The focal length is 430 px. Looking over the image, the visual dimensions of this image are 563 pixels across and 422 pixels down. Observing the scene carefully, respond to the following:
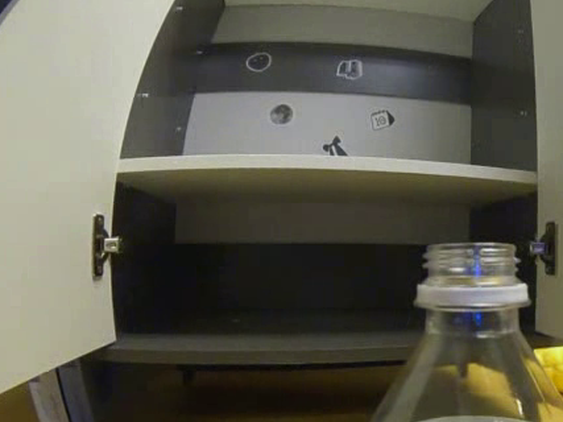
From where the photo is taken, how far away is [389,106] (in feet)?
2.35

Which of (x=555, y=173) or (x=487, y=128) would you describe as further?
(x=487, y=128)

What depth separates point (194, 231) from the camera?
701mm

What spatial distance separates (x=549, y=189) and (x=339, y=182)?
0.24 meters

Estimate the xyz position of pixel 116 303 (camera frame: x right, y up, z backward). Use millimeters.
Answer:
(-193, -101, -442)

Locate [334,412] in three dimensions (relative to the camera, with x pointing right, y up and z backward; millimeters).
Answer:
(52, -299, -504)

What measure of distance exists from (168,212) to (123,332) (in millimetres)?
253

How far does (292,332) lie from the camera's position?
1.572 feet

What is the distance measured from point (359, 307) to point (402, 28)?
59.7 centimetres

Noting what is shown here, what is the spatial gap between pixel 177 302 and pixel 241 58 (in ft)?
1.60

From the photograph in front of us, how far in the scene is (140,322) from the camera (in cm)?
51.4

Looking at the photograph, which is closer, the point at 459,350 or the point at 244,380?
the point at 459,350

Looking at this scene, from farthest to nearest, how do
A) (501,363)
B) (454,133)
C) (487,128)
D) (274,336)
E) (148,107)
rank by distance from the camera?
(454,133), (487,128), (148,107), (274,336), (501,363)

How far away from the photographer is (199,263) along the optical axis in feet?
2.28

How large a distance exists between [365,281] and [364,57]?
0.46 metres

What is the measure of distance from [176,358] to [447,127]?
1.971 feet

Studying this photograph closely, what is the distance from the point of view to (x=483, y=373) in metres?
0.09

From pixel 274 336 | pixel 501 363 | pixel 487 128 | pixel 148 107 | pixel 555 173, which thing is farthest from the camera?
pixel 487 128

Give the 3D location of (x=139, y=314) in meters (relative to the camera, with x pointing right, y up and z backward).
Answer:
(-0.193, -0.133, -0.513)

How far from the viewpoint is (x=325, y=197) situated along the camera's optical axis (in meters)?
0.62

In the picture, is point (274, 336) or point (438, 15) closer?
point (274, 336)

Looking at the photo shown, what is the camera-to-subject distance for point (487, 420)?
81mm

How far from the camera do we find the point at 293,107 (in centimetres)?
73.0
